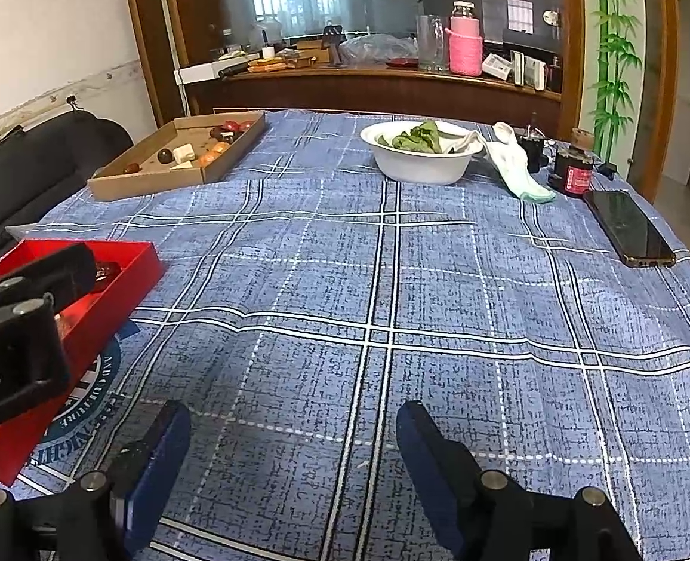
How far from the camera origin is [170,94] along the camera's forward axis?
1275 mm

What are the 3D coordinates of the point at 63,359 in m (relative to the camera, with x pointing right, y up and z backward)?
(-0.055, -0.015, -0.055)

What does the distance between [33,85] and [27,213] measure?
59.2 cm

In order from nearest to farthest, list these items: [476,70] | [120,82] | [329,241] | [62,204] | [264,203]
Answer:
[329,241], [264,203], [62,204], [476,70], [120,82]

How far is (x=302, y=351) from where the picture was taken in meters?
0.230

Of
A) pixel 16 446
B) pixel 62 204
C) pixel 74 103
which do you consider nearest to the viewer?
pixel 16 446

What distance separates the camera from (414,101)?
2.624ft

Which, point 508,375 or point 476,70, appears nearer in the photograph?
point 508,375

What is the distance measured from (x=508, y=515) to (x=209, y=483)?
15.0 cm

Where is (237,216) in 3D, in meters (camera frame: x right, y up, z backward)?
(-0.115, 0.070, -0.380)

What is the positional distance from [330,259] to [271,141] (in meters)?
0.377

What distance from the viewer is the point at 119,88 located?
1.258m

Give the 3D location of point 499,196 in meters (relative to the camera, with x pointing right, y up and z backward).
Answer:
(0.172, 0.093, -0.374)

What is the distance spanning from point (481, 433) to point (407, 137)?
34.4 centimetres

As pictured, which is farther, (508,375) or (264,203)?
(264,203)

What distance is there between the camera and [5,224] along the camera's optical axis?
780 millimetres

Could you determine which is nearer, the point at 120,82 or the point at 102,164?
the point at 102,164

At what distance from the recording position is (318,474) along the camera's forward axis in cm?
16.4

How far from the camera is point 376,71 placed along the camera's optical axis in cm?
79.1

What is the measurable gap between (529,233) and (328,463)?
11.57 inches

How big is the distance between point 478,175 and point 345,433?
1.271 feet

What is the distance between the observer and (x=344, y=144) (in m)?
0.548

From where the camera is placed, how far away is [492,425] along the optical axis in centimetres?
18.2
